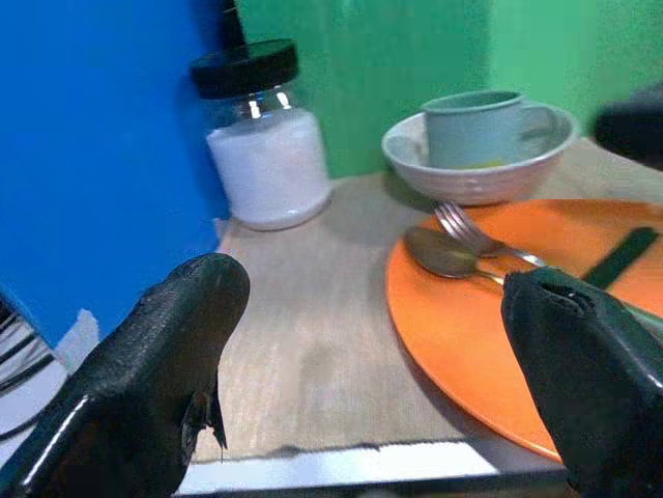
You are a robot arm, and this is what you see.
Q: depth of the surface at (x=535, y=476)
Report lengths in millimeters.
A: 196
Q: Say how much deeper the surface at (x=502, y=200) sits than the surface at (x=558, y=418). Report lengths in millimeters.
A: 270
Q: Is it the surface at (x=308, y=176) or the surface at (x=496, y=245) that's farther from the camera?
A: surface at (x=308, y=176)
